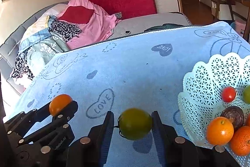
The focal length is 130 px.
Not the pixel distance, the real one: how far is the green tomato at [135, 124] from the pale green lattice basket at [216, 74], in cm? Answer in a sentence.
The direct distance between the green tomato at [135, 124] and the pale green lattice basket at [216, 74] works out to 18.6 centimeters.
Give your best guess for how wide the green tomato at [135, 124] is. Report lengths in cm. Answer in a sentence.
The green tomato at [135, 124] is roughly 3.0 centimeters across.
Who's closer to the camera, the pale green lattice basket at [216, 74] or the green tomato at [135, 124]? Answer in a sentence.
Comparing the pale green lattice basket at [216, 74] with the green tomato at [135, 124], the nearer to the camera is the green tomato.
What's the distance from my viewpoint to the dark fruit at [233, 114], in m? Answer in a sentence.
The dark fruit at [233, 114] lies at roughly 0.140 meters from the camera.
